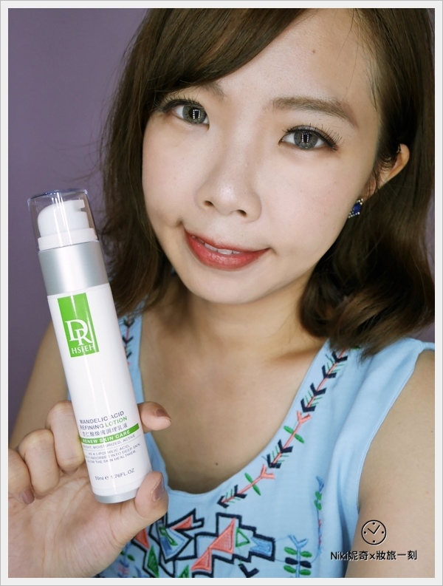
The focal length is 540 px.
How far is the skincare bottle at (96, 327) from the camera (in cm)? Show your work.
Edges: (54, 191), (126, 499)
True size ≈ 16.7 cm
Size in the image = sqrt((126 - 54)^2 + (499 - 191)^2) = 316 px
Distance from the camera = focal length * true size / size in the image = 540 * 16.7 / 316 = 28.5 cm
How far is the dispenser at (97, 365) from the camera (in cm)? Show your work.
Edges: (55, 191), (127, 500)
True size ≈ 16.7 cm
Size in the image = sqrt((127 - 55)^2 + (500 - 191)^2) = 317 px
Distance from the camera = focal length * true size / size in the image = 540 * 16.7 / 317 = 28.4 cm
